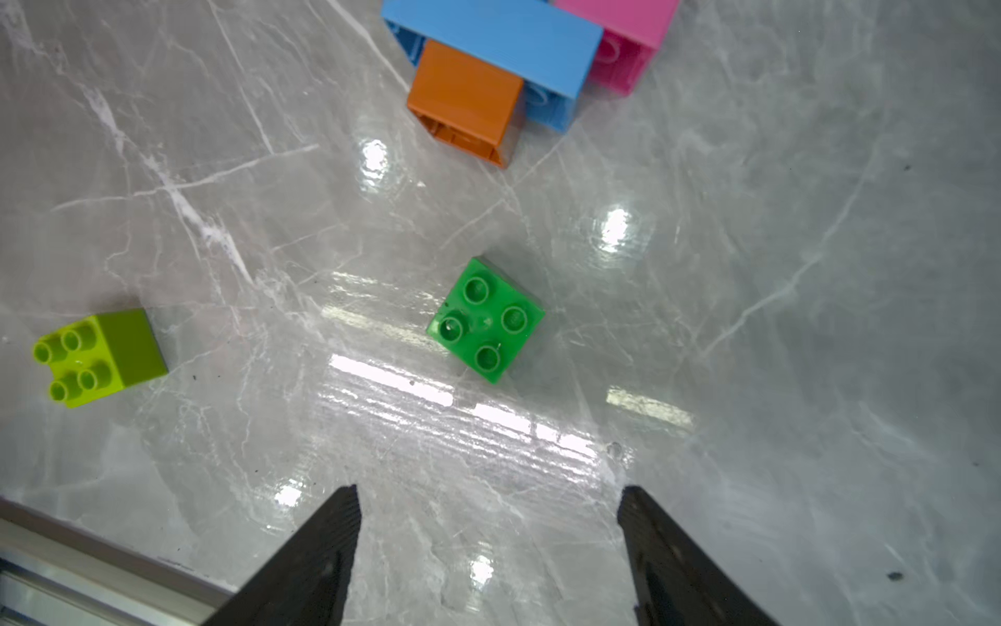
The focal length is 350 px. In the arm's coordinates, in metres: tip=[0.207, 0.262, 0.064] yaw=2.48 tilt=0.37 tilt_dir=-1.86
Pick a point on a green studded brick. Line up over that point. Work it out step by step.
Green studded brick: pixel (484, 321)
Where the gripper would land: (510, 417)
Error right in the picture ≈ -0.008 m
Error up in the picture ≈ 0.042 m
Picture right, in the arm's axes = (cos(yaw), sin(yaw)) = (cos(2.48), sin(2.48)) = (-0.789, 0.614)
Picture up, in the arm's axes = (-sin(yaw), cos(yaw)) = (-0.614, -0.789)
Move = error right × picture right + error up × picture up = -0.008 × (-0.789, 0.614) + 0.042 × (-0.614, -0.789) = (-0.019, -0.038) m
Target = tip + move = (0.207, 0.262) + (-0.019, -0.038) = (0.188, 0.224) m
Distance to move = √((-0.019)² + (-0.038)²) = 0.042 m
Lined up to begin with (within 0.02 m)? 0.042 ≥ 0.02, so no
